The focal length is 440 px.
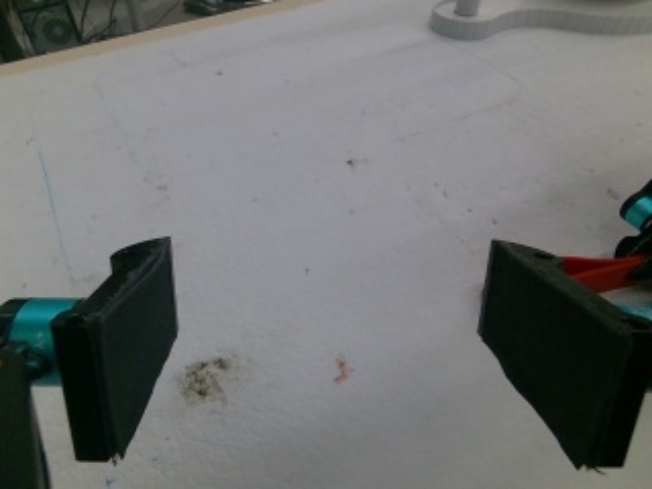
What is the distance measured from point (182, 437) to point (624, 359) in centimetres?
14.2

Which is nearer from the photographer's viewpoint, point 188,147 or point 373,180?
point 373,180

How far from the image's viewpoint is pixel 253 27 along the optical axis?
0.446 meters

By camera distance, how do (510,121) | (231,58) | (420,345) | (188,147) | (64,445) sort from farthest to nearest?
1. (231,58)
2. (510,121)
3. (188,147)
4. (420,345)
5. (64,445)

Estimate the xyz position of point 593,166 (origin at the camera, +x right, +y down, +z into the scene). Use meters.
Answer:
(0.164, -0.048, 0.287)

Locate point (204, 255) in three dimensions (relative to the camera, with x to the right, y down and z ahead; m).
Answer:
(-0.062, 0.006, 0.223)

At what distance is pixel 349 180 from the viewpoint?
10.62 inches

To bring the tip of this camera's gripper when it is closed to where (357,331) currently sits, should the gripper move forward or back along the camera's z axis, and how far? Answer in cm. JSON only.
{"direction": "forward", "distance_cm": 8.0}

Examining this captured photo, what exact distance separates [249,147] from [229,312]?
0.135 metres

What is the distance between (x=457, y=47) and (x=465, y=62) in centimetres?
2.7

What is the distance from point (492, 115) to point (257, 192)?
0.184 meters

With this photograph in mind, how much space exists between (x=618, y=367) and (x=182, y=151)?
272mm

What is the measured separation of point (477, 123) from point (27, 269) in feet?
0.969

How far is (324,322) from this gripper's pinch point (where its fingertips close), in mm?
87

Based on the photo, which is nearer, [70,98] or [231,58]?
[70,98]

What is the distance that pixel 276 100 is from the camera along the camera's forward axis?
340mm

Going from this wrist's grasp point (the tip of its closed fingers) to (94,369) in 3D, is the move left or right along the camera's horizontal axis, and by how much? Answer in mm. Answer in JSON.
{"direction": "left", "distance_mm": 35}

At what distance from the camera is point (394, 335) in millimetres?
193

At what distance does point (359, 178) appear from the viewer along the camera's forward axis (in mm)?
271

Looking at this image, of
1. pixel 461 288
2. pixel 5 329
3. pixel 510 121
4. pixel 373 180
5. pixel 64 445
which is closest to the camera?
pixel 5 329

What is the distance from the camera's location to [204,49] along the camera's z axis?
40.7 centimetres

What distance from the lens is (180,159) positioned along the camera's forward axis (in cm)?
28.1

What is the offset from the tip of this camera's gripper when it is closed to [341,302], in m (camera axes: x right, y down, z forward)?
(0.008, 0.019, 0.091)

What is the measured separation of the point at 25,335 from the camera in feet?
0.232

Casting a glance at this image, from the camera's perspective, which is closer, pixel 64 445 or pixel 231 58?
pixel 64 445

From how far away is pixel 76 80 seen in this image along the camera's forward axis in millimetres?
360

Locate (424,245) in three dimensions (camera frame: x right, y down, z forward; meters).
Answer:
(0.050, 0.001, 0.233)
